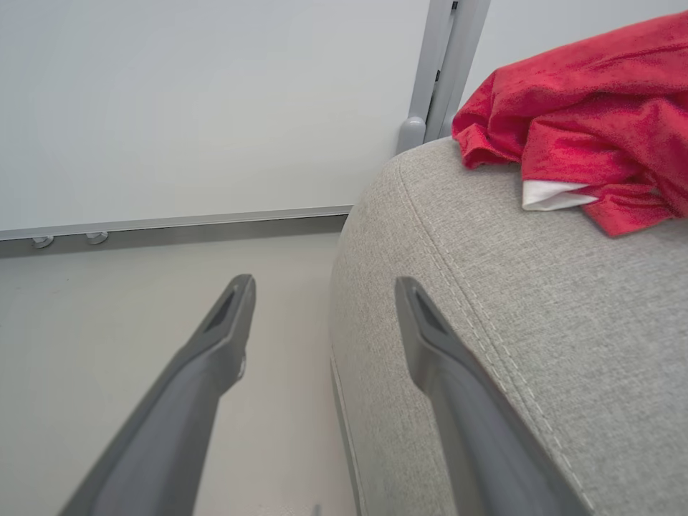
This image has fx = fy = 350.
Which is more close to camera, the surface at (239, 317) or the seat seen at (570, 322)? Tell me briefly.
The surface at (239, 317) sits closer.
What's the as-the-crow-flies distance from the seat seen at (570, 322) to the surface at (204, 103)? Tell me briefly.
The distance is about 0.484 m.
Camera-to-surface at (371, 438) range? Tell me briefly.
It's roughly 0.236 m from the lens.
